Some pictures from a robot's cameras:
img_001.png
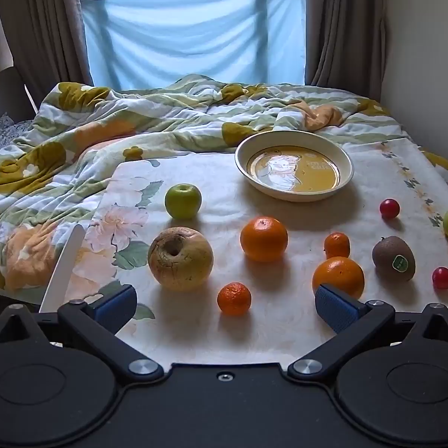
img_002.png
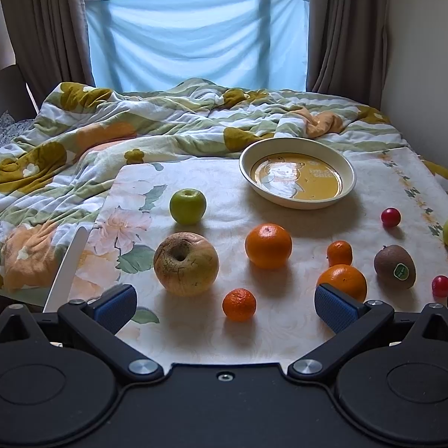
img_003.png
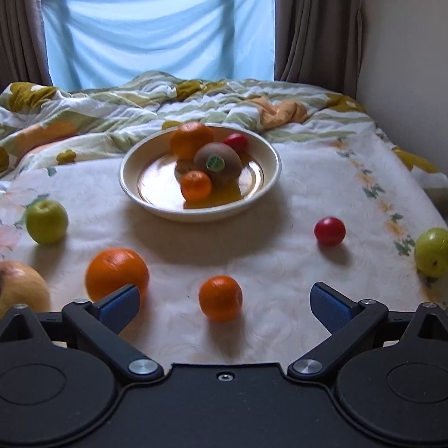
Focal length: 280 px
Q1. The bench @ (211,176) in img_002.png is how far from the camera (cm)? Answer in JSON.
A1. {"result_cm": 48.9}

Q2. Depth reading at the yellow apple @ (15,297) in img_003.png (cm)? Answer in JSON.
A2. {"result_cm": 16.9}

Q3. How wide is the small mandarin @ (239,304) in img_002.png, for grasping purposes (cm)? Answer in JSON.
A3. {"result_cm": 3.6}

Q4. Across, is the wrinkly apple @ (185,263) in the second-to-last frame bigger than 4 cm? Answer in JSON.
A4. {"result": true}

